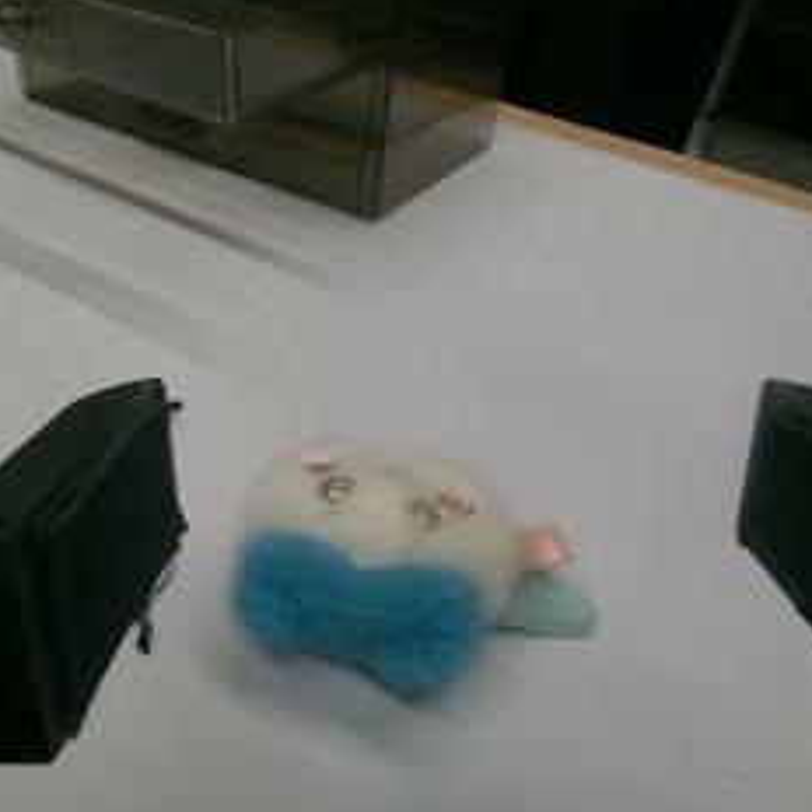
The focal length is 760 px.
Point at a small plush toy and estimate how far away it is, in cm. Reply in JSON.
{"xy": [390, 565], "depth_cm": 16.4}
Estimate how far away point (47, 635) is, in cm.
6.8
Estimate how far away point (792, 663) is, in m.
0.190
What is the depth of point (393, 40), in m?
0.300
